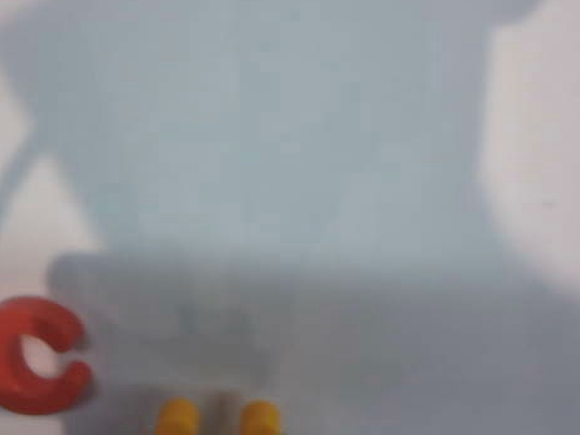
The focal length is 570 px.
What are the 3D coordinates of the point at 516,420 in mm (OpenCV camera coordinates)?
(44, 40, 114)

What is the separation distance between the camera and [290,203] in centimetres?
10.4

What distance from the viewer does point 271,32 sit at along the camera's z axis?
96mm

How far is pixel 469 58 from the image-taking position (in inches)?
3.76

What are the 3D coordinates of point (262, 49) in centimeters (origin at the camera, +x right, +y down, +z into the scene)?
(-0.5, -2.8, 9.7)

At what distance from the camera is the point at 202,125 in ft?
0.331

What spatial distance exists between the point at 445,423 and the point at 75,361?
0.249 feet

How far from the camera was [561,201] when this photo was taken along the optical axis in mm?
101

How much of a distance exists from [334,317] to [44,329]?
5.8 cm

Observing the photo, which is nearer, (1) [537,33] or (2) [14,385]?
(1) [537,33]

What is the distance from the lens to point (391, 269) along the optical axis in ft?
0.349

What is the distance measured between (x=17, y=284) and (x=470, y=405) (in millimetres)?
92

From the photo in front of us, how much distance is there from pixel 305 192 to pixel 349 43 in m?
0.026

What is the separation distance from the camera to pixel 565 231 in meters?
0.103

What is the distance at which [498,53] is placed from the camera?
95 millimetres

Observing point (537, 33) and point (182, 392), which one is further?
point (182, 392)

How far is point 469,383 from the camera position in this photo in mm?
112

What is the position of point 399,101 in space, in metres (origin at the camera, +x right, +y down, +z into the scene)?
(0.018, -0.019, 0.098)
